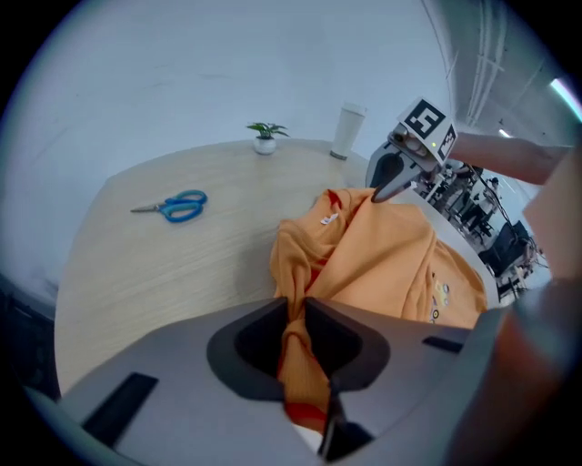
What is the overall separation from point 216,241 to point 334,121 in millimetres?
771

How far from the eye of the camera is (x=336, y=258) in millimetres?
138

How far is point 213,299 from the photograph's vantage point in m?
0.117

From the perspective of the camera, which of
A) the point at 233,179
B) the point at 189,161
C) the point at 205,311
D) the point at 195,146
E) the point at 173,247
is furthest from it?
the point at 195,146

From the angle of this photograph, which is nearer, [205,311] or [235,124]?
[205,311]

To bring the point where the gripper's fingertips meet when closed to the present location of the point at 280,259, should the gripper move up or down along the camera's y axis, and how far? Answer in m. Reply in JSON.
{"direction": "up", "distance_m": 0.027}

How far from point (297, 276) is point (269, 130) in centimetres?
38.4

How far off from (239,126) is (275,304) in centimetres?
55.0

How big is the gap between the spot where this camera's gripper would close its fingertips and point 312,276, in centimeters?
2.7

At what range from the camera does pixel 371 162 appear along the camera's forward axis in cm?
23.0

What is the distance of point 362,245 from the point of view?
152 millimetres

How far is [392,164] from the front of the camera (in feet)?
0.724

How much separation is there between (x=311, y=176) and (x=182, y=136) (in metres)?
0.428

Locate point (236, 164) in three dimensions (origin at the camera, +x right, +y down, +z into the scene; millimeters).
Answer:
(-138, -164, 300)

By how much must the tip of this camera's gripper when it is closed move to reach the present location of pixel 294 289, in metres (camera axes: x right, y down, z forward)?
(-0.008, -0.002, 0.005)

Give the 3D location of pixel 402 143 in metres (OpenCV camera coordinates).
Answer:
(0.190, -0.155, 0.179)

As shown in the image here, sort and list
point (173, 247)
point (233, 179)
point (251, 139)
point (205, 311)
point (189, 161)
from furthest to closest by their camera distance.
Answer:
point (251, 139)
point (189, 161)
point (233, 179)
point (173, 247)
point (205, 311)

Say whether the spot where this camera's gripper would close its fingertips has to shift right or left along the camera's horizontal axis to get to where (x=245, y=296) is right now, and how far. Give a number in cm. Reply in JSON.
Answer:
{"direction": "left", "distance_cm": 5.6}

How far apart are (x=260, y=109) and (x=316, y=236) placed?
1.701ft

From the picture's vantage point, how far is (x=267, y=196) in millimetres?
235

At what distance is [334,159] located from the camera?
441mm

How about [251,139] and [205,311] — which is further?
[251,139]

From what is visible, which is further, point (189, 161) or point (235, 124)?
point (235, 124)

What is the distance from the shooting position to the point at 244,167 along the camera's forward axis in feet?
0.958

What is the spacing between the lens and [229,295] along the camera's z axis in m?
0.123

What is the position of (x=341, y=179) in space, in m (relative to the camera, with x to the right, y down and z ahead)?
(0.126, -0.138, 0.341)

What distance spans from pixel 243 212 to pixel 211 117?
1.318 feet
